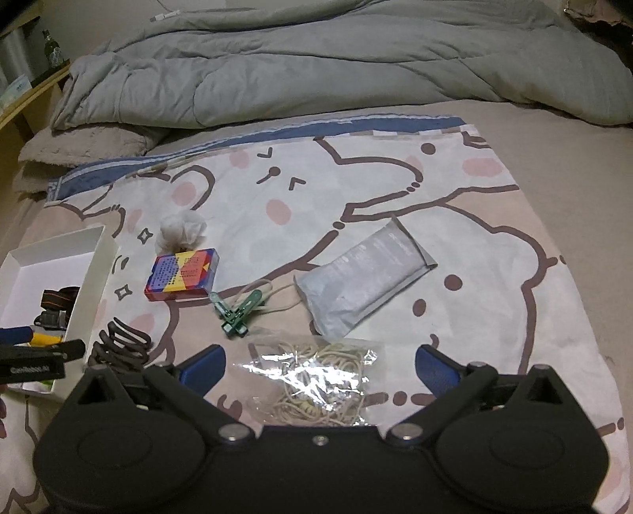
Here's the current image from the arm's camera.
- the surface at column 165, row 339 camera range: 0.289 m.
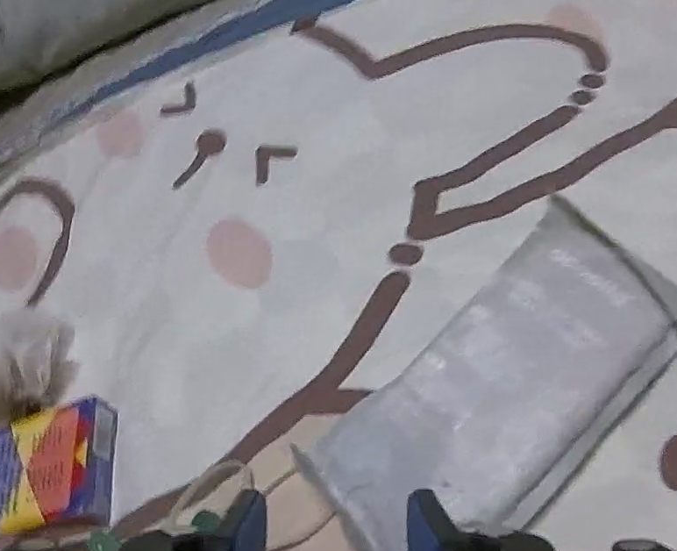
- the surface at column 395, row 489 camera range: 0.204 m.
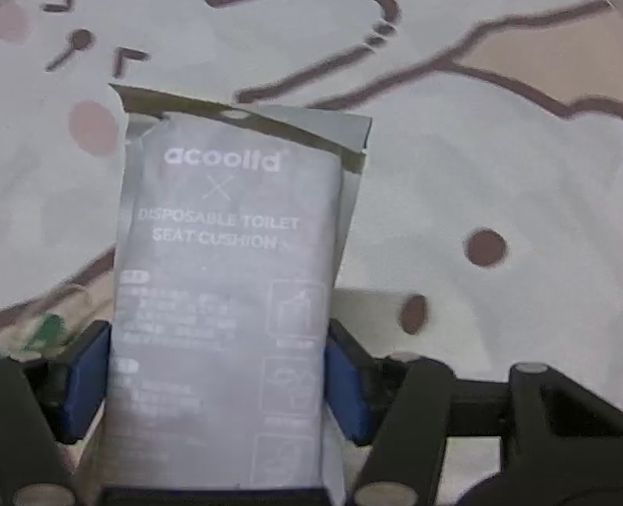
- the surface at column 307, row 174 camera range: 0.144 m.
